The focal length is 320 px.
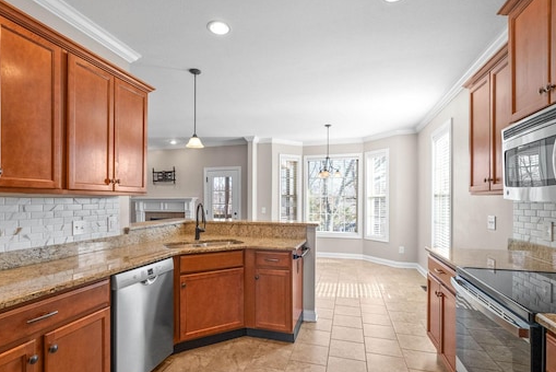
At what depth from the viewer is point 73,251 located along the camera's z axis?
2323mm

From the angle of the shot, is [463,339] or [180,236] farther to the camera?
[180,236]

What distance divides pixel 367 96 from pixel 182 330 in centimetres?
344

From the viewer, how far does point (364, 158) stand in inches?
268

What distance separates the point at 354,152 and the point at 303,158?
43.9 inches

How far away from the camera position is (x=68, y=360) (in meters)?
1.65

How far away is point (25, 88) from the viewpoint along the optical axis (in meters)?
1.79

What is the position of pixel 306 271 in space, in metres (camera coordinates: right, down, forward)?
(0.30, 0.91, 3.37)

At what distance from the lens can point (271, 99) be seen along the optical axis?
4.30m

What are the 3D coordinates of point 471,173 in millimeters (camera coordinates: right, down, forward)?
(1638, -103, 2771)

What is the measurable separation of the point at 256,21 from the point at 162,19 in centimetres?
72

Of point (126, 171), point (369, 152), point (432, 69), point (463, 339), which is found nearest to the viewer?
point (463, 339)

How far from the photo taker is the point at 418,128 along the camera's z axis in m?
5.74

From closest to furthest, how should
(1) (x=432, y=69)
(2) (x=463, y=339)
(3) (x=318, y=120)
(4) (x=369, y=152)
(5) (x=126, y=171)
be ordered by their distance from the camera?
(2) (x=463, y=339), (5) (x=126, y=171), (1) (x=432, y=69), (3) (x=318, y=120), (4) (x=369, y=152)

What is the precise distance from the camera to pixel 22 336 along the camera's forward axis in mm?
1435

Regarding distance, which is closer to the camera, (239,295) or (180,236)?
(239,295)

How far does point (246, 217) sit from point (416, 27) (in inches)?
202

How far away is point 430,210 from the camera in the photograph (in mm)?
5035

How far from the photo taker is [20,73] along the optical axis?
176 centimetres

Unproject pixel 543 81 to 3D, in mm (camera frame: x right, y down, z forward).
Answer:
(1412, -554, 1768)

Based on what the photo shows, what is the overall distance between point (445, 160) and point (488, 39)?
77.6 inches

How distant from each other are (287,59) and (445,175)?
282cm

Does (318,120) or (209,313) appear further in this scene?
(318,120)
